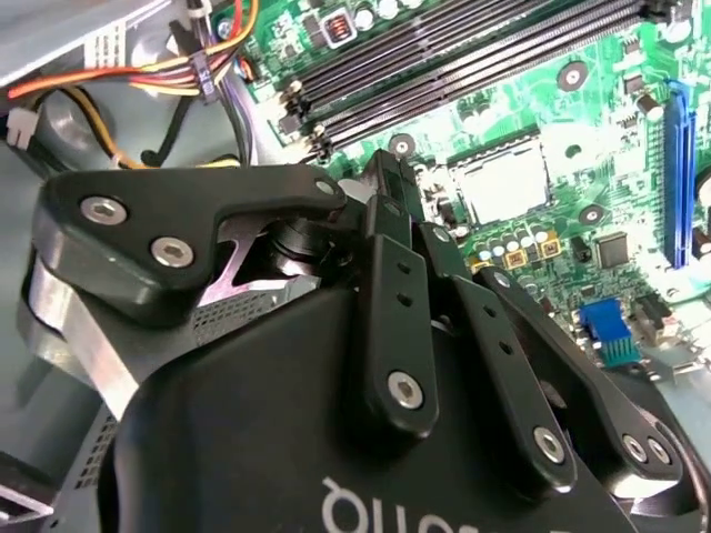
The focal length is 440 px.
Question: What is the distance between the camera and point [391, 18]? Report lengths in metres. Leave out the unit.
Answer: 0.158

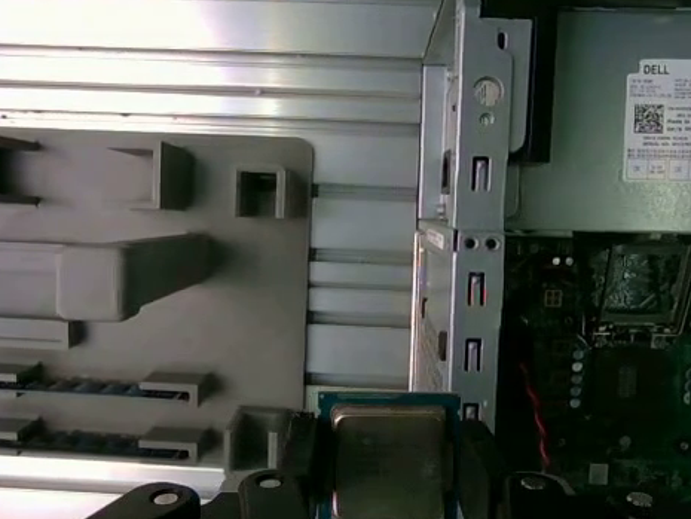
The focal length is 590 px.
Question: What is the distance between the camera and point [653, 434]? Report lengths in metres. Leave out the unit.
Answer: 0.352

